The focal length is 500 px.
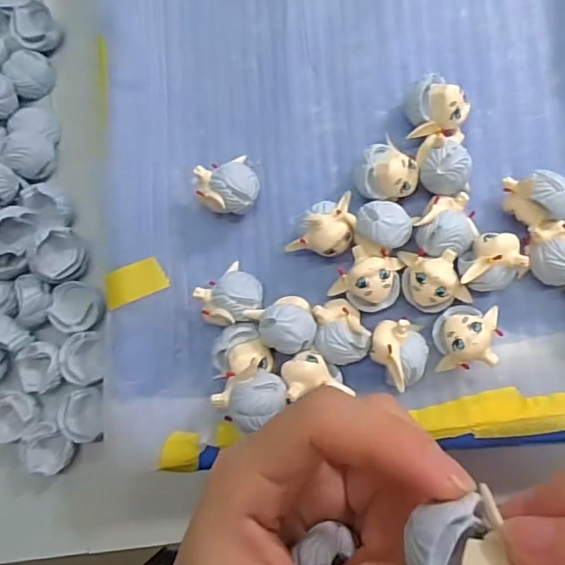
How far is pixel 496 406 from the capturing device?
20.1 cm

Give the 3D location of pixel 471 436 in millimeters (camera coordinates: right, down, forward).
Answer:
(77, 62, 198)

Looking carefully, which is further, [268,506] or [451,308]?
[451,308]

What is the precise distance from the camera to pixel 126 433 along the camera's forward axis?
23.1cm

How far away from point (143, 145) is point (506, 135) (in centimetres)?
17.2

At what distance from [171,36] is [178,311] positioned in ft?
0.446

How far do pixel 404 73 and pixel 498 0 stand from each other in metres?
0.059

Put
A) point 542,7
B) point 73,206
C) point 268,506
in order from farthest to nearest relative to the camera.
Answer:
point 73,206
point 542,7
point 268,506

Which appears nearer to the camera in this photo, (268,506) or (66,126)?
(268,506)

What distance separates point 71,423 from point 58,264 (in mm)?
74

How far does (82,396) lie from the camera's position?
25.4cm

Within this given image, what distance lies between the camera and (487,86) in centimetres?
21.9

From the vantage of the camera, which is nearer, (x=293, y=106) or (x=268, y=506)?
(x=268, y=506)

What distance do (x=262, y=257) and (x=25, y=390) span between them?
127 millimetres

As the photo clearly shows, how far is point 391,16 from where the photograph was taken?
0.227m

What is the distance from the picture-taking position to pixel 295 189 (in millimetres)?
237

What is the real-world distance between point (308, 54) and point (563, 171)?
0.135m

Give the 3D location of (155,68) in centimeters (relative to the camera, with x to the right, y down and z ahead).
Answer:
(-6.1, -10.5, 24.4)

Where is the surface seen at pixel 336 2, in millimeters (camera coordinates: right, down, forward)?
(27, -139, 235)

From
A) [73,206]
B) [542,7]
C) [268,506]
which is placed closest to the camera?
[268,506]

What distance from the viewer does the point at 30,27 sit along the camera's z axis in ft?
0.883

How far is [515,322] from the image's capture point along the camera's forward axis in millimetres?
218

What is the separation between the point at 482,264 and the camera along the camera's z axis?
19.9 cm
